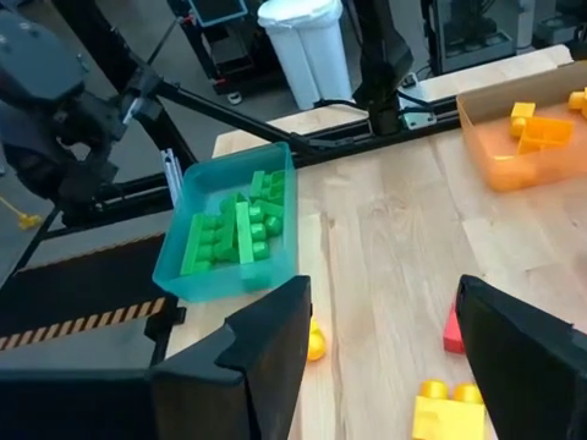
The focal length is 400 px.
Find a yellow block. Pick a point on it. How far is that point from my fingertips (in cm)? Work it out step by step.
Where the fingertips would meet: at (389, 290), depth: about 10.9 cm
Yellow block: at (522, 111), depth: about 61.6 cm
Forward = object depth - fingertip depth = 61.6 - 10.9 = 50.7 cm
Right of the fingertips: about 25.7 cm
Down from the fingertips: about -19.3 cm
Distance = sqrt(forward^2 + right^2 + down^2) = sqrt(50.7^2 + 25.7^2 + (-19.3)^2) = 60.0 cm
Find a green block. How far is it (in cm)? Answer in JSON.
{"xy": [242, 207], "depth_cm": 58.7}
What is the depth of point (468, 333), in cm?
9.7
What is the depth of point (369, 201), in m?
0.62
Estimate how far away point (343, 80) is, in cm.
236.0
